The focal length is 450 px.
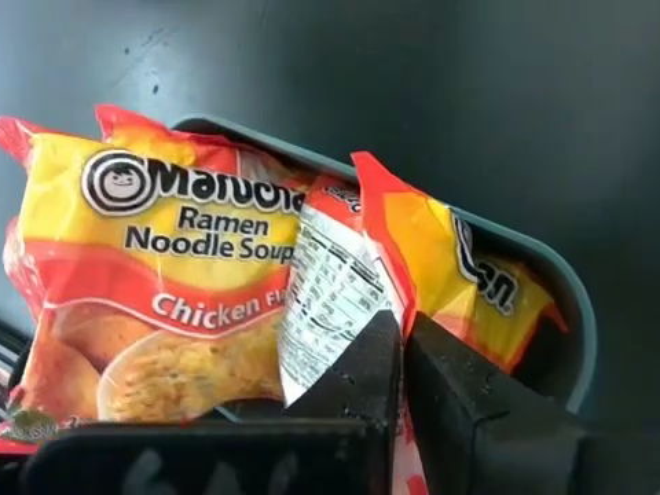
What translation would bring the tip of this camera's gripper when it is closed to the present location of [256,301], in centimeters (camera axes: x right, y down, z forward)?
(-4.5, 0.0, 6.1)

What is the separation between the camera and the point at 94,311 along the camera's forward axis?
15.3cm

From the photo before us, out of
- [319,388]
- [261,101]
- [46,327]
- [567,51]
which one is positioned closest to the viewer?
[319,388]

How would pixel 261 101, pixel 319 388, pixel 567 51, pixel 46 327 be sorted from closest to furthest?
pixel 319 388, pixel 46 327, pixel 567 51, pixel 261 101

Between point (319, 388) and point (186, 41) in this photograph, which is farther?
point (186, 41)

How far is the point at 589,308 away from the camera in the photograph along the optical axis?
19.5 cm

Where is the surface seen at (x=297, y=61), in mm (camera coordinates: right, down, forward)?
(-19, -113, 272)

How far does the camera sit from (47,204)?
14.7 centimetres

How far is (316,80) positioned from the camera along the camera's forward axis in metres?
0.266

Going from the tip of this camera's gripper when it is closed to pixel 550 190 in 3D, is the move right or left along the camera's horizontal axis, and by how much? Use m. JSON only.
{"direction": "right", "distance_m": 0.088}

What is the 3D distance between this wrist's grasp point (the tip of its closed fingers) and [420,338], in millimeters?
22

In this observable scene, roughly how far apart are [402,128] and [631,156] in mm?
111

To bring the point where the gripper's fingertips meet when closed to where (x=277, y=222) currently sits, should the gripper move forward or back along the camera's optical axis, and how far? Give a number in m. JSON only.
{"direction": "forward", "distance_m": 0.056}

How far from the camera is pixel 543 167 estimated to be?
0.208 m

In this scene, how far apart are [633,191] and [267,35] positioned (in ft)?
0.739

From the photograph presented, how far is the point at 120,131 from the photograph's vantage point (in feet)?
0.542

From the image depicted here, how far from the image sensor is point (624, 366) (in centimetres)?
19.3

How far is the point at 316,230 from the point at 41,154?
0.300 ft

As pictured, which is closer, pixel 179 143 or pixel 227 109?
pixel 179 143

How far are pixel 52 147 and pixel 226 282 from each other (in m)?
0.070

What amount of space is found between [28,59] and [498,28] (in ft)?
1.279

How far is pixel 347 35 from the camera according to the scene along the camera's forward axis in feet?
0.841

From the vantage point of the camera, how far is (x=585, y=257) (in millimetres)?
200

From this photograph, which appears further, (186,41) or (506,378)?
(186,41)

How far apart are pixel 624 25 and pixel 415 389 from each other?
20.1 centimetres

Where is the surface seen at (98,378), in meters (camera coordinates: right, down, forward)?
(-0.079, 0.045, 0.158)

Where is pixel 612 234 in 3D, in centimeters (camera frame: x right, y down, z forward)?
(12.9, -0.6, 19.4)
